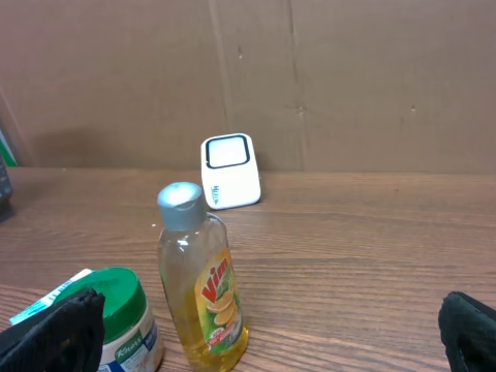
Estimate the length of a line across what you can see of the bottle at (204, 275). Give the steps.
Physical size ~ 5.2 cm
Edges: (163, 285), (232, 269)
Size in the image = sqrt((232 - 163)**2 + (285 - 269)**2) = 71 px
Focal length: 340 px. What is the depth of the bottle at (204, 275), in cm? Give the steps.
Depth = focal length * physical size / size in the image = 340 * 5.2 / 71 = 24.9 cm
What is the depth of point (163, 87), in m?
0.675
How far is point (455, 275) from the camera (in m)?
0.357
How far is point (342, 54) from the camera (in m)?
0.550
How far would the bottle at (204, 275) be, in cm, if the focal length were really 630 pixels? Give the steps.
Depth = focal length * physical size / size in the image = 630 * 5.2 / 71 = 46.1 cm
